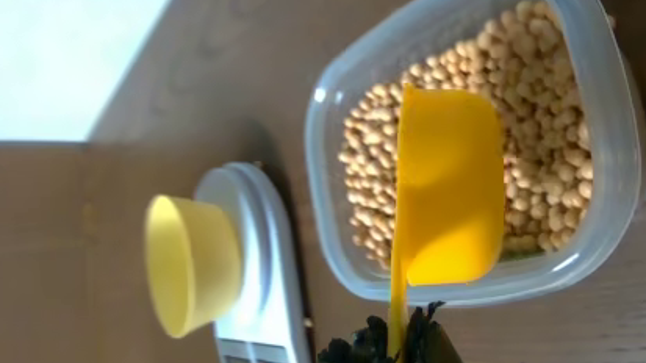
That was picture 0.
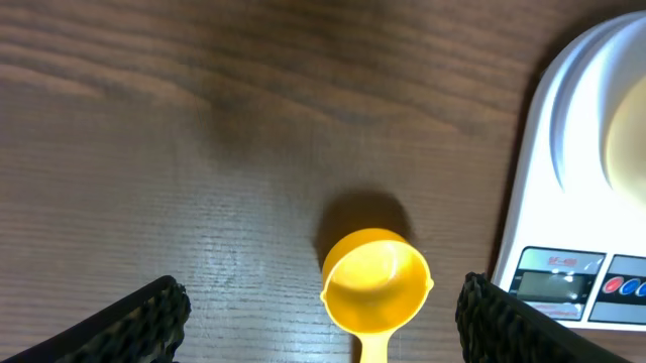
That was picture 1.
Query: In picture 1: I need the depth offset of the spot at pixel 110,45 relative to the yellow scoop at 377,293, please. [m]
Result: -0.040m
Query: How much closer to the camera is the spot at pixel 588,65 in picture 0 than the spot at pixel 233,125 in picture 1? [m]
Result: 0.055m
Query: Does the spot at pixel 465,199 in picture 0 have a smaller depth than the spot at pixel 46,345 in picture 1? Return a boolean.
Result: False
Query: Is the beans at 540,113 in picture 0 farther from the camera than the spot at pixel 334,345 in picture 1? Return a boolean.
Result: False
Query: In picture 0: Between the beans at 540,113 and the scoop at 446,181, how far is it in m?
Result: 0.074m
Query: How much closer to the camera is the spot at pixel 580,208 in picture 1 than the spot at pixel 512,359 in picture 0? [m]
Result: 0.037m
